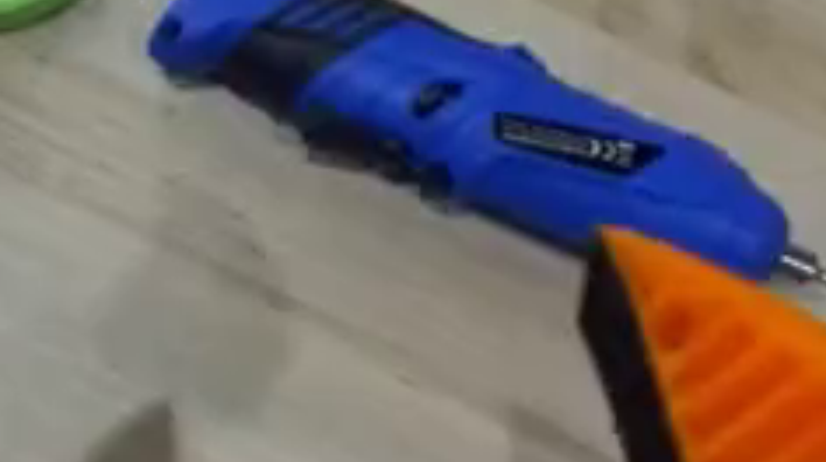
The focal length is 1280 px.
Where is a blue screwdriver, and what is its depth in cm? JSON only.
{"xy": [418, 103], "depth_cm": 38.9}
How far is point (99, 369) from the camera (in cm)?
40.1
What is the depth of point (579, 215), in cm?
38.8
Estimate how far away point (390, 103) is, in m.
0.390
